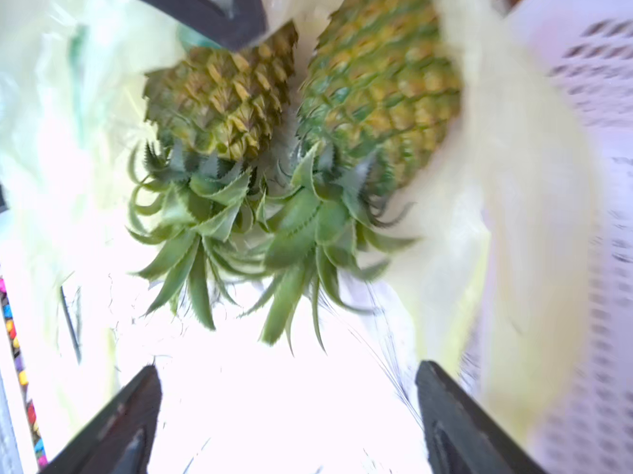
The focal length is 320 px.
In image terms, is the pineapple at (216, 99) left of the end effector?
yep
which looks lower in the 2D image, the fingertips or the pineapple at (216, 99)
the fingertips
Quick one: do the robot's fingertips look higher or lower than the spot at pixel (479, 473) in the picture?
higher
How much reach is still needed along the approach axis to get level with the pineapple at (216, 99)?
4.9 in
